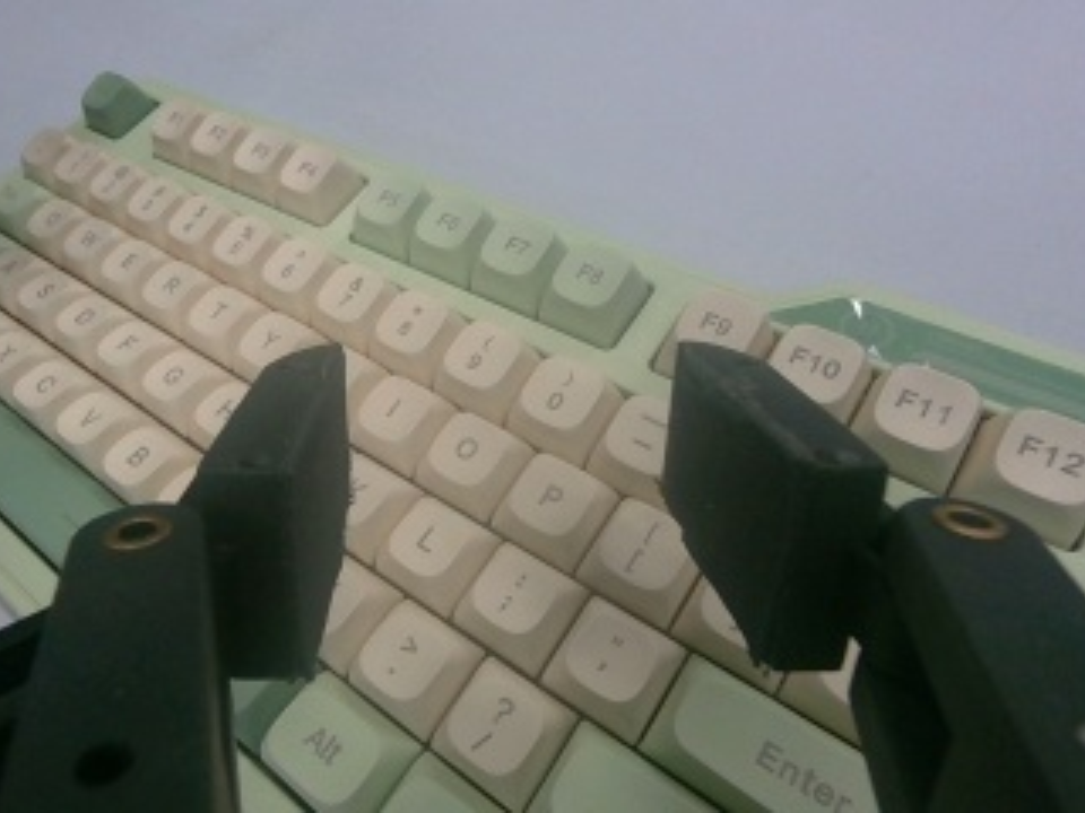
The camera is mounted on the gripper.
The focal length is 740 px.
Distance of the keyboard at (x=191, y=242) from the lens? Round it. ~19 centimetres
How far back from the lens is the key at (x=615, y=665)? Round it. ~12 centimetres
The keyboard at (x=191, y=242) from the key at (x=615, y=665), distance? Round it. ~15 centimetres
